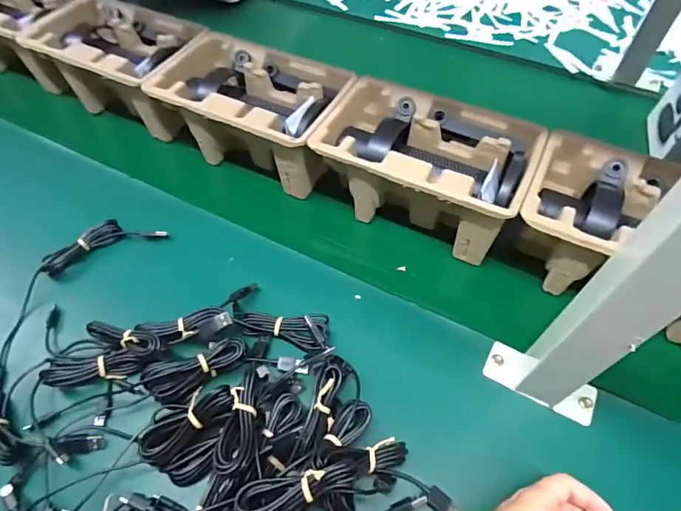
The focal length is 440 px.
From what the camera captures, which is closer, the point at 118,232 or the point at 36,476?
the point at 36,476

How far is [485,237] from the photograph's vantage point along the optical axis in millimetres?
461

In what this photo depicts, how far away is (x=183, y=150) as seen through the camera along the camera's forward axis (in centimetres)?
62.4

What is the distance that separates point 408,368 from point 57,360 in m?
0.346

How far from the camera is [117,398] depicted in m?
0.416

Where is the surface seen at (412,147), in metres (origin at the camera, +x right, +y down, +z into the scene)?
(0.084, -0.126, 0.507)

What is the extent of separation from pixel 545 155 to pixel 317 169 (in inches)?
10.39

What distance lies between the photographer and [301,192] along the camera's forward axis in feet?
1.801

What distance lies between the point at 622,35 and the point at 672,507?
739 millimetres

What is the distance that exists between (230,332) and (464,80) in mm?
629

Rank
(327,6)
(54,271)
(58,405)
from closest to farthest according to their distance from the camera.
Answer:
(58,405), (54,271), (327,6)

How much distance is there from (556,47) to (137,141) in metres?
0.698

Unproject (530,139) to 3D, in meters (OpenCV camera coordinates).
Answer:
(0.210, -0.127, 0.479)

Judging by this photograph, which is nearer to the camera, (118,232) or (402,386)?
(402,386)

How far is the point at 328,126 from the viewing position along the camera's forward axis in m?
0.478

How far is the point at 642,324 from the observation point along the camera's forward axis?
0.885 ft

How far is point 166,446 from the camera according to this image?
14.31 inches

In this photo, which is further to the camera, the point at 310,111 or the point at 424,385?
the point at 310,111

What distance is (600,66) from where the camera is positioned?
2.300ft

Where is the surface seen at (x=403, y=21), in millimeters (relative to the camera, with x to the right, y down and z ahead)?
(116, -430, 801)

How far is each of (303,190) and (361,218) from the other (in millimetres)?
83

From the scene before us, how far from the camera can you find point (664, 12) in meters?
0.590

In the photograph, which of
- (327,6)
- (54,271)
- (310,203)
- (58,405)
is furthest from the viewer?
(327,6)
